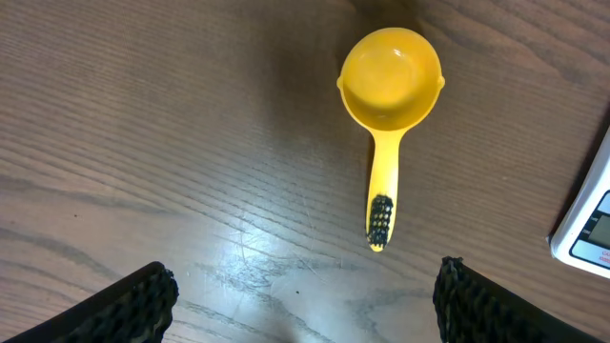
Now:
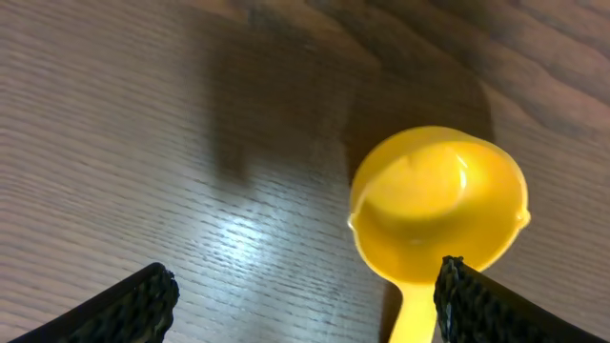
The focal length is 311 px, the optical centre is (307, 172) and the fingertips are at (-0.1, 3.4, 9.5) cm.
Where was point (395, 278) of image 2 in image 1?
[369, 126]
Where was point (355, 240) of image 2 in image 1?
[342, 96]
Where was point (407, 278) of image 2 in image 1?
[376, 128]
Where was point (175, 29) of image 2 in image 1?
out of view
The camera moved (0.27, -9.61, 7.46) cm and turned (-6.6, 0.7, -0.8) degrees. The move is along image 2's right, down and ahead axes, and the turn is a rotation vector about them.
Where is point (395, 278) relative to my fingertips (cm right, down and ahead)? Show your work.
Match in image 1: (369, 126)
Lens distortion: small
With the camera's turn undone = (369, 126) rotated by (6.6, -0.7, 0.8) degrees = (367, 90)
Disparity in y = 90 - 278 = -188 px
Pixels from centre = 90 - 172 = -82 px
Depth = (focal length × move down - pixels from centre × move ahead) / disparity = (311 × (-9.61) - (-82) × 7.46) / (-188) = (-2988.71 - (-611.72)) / (-188) = -2376.99 / (-188) = 12.6 cm
Right of the camera = (x - centre x) × depth / focal length = (395 - 307) × 12.6 / 311 = 3.6 cm
Down from the camera = (y - centre y) × depth / focal length = (278 - 172) × 12.6 / 311 = 4.3 cm
From the fingertips = (right, down, depth) - fingertips = (3.6, 4.3, 12.6) - (-0.1, 3.4, 9.5) = (3.7, 0.9, 3.1) cm
Between the fingers? no
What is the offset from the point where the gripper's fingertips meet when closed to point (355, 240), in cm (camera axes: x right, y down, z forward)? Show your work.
Match in image 1: (342, 96)
Lens distortion: small
With the camera's turn undone = (342, 96) rotated by (6.6, -0.7, 0.8) degrees = (341, 57)
Disparity in y = 57 - 240 = -183 px
Pixels from centre = 57 - 172 = -115 px
Depth = (focal length × move down - pixels from centre × move ahead) / disparity = (311 × (-9.61) - (-115) × 7.46) / (-183) = (-2988.71 - (-857.9)) / (-183) = -2130.81 / (-183) = 11.6 cm
Right of the camera = (x - centre x) × depth / focal length = (355 - 307) × 11.6 / 311 = 1.8 cm
Down from the camera = (y - centre y) × depth / focal length = (240 - 172) × 11.6 / 311 = 2.5 cm
From the fingertips = (right, down, depth) - fingertips = (1.8, 2.5, 11.6) - (-0.1, 3.4, 9.5) = (1.9, -0.9, 2.1) cm
Between the fingers? no
